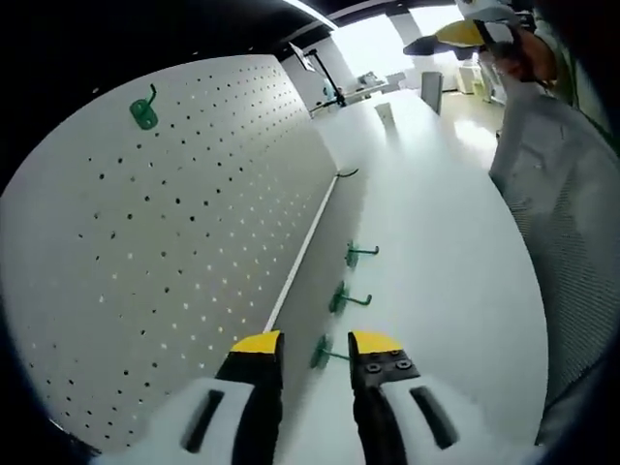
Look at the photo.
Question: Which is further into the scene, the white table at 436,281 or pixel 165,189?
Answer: The white table at 436,281.

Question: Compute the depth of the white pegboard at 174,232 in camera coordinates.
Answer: 17 cm.

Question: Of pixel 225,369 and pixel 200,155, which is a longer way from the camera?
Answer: Pixel 200,155.

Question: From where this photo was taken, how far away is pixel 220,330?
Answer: 20 cm.

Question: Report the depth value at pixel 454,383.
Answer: 12 cm.

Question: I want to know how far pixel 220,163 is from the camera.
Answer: 23 cm.

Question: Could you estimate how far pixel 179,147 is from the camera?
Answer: 18 cm.

